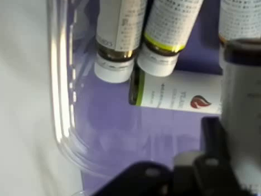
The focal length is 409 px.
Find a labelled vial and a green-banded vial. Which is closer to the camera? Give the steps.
Labelled vial: pixel (255, 109), depth ~ 14.9 cm
Green-banded vial: pixel (180, 91), depth ~ 24.4 cm
Compare the depths: 14.9 < 24.4
Closer to the camera: labelled vial
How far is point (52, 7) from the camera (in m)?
0.22
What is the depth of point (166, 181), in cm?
11.7
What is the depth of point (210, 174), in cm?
12.1
